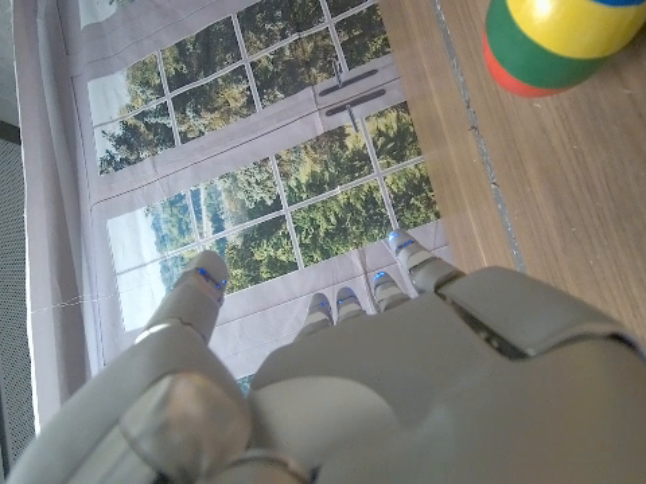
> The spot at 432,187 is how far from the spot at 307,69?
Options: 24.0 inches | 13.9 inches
13.9 inches
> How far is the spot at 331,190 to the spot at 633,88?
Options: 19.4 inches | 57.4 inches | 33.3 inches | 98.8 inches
19.4 inches
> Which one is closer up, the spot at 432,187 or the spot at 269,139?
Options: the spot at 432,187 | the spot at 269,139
the spot at 432,187
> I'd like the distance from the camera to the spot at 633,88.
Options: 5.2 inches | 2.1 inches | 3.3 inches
5.2 inches
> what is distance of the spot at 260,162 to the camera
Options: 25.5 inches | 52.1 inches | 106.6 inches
25.5 inches
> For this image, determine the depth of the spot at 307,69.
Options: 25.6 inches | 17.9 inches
25.6 inches
